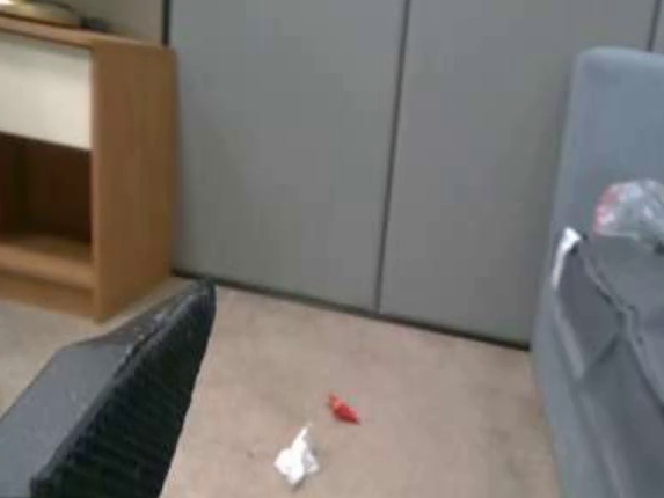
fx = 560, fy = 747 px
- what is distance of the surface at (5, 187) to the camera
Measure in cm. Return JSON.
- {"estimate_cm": 146.9}
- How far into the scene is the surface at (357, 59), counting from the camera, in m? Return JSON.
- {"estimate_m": 1.323}
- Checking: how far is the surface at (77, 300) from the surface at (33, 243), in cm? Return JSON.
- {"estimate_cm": 22.3}
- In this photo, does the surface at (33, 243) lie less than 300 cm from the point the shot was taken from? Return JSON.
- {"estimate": true}
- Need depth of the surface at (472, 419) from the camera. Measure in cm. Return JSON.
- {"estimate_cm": 104.3}
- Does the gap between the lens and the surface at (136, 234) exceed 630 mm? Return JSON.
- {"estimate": true}
